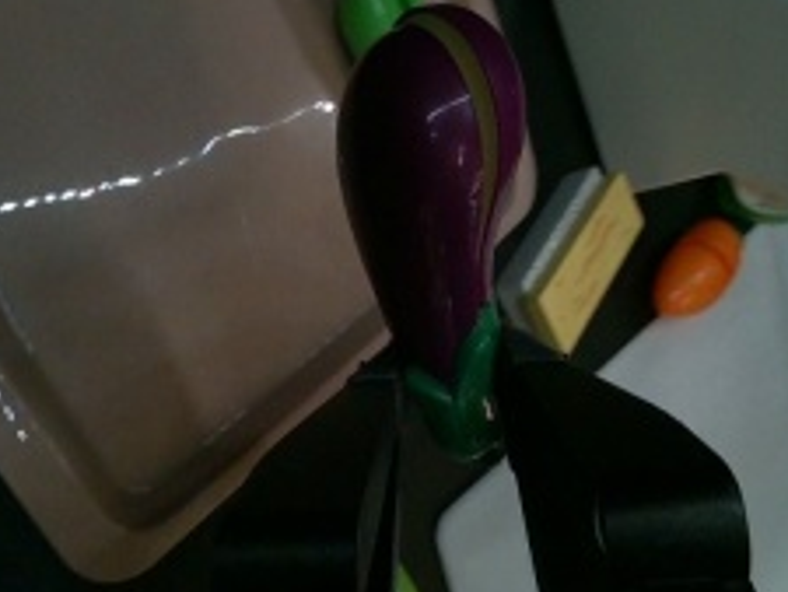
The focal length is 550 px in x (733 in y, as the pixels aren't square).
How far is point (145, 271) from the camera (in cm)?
17.9
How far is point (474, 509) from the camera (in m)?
0.239
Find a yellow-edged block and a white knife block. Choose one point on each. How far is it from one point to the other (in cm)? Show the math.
Yellow-edged block: pixel (576, 260), depth ≈ 24.4 cm
White knife block: pixel (709, 43), depth ≈ 23.5 cm
Offset in the image plane ≈ 9.0 cm
Depth offset = 24.4 - 23.5 = 0.9 cm
Distance = sqrt(offset in the image plane^2 + depth offset^2) = sqrt(9.0^2 + 0.9^2) = 9.0 cm
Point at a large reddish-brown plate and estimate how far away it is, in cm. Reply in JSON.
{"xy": [148, 201], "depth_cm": 18.0}
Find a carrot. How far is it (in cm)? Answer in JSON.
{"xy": [702, 264], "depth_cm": 30.8}
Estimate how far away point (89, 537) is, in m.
0.160
